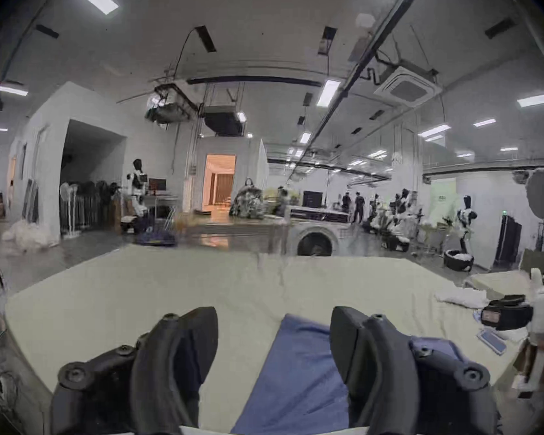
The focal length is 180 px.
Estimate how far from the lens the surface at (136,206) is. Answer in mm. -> 3132
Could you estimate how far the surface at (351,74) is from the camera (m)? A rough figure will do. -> 2.97
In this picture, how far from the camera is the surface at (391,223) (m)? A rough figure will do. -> 4.44
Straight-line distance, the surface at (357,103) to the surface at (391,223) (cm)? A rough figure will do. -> 519
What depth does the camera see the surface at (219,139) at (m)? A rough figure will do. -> 6.43
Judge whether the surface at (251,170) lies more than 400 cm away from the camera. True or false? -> true
